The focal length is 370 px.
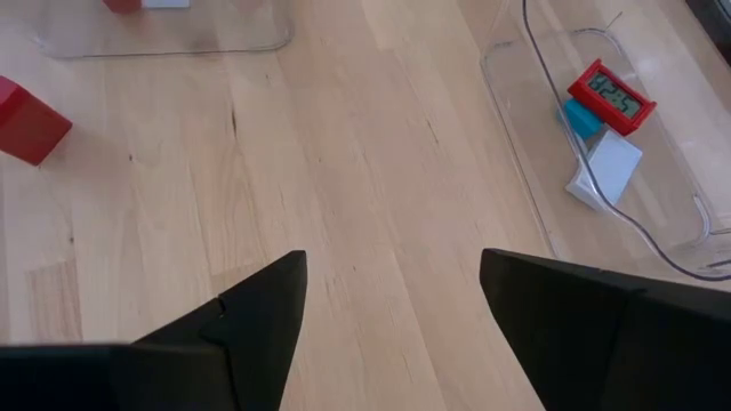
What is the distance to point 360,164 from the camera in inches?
12.45

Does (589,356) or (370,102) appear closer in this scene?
(589,356)

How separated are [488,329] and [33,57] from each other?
0.453 metres

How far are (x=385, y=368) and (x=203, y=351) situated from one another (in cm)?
24.2

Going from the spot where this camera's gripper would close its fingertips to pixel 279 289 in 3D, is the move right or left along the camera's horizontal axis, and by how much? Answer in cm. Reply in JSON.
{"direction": "left", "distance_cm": 2.9}

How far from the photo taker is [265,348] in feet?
0.243

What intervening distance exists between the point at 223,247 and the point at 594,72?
0.342 metres

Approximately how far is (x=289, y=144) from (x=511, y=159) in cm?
19.4

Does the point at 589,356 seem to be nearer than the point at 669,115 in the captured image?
Yes

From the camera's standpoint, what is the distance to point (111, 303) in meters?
0.273

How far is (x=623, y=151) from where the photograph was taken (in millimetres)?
311

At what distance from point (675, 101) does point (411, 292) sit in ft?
1.048

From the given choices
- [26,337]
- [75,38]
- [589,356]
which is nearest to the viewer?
[589,356]

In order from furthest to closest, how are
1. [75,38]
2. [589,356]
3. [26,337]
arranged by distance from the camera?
[75,38] → [26,337] → [589,356]

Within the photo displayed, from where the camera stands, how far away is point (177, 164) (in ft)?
1.007

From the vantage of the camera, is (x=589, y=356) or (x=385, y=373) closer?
(x=589, y=356)

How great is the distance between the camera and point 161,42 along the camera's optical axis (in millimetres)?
340

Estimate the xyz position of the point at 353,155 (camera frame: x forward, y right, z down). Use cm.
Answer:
(31.8, -0.9, -4.2)

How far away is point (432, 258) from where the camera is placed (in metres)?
0.297

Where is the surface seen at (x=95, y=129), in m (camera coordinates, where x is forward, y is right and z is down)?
(0.312, -0.228, -0.064)

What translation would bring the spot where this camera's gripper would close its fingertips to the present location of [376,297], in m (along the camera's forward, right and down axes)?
(0.176, -0.001, 0.052)

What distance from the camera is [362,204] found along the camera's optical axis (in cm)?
30.6

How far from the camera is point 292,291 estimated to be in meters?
0.092

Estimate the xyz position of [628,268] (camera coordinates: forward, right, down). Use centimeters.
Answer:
(30.3, 21.8, 5.2)

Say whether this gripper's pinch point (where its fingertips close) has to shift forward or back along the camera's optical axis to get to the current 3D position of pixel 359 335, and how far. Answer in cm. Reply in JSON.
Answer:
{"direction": "forward", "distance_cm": 16.8}

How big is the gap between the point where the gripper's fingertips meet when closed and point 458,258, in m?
0.201

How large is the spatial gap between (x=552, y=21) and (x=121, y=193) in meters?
0.433
